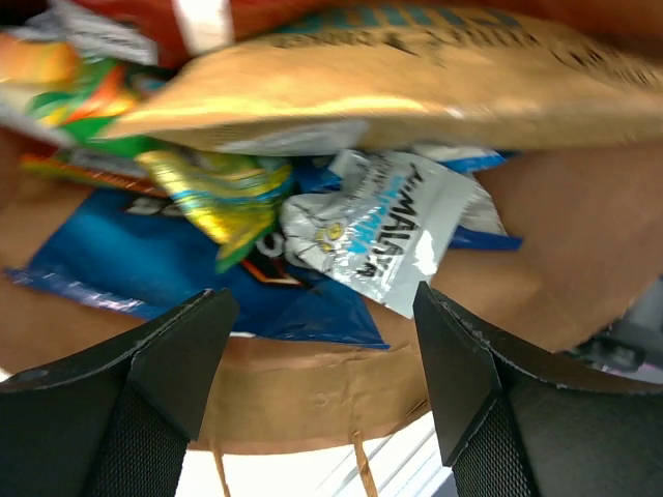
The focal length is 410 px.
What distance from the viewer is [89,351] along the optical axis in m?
0.089

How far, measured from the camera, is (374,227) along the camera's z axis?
0.200m

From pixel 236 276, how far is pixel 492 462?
5.83 inches

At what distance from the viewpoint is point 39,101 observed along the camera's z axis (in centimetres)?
15.3

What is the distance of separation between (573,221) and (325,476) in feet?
0.983

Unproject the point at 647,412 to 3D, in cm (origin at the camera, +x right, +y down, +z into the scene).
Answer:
(3.3, 1.7, 4.3)

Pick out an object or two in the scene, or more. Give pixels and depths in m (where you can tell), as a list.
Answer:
- silver blue-white packet [390, 233]: 0.199 m
- yellow-green packet [207, 192]
- large tan bag [414, 83]
- handle strand [364, 472]
- blue chip bag [145, 259]

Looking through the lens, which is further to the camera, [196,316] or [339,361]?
[339,361]

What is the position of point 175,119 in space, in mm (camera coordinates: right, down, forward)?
(-52, -42, 127)

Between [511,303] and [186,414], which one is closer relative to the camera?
[186,414]

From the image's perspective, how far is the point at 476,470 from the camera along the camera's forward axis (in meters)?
0.088

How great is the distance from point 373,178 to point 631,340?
0.231 metres

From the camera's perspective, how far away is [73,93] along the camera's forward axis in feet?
0.506

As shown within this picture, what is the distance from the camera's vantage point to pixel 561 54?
129mm

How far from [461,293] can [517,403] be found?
149 mm

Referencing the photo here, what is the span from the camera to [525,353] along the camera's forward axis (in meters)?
0.085

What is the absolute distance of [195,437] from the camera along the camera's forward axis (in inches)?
4.70

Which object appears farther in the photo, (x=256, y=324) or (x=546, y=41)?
(x=256, y=324)
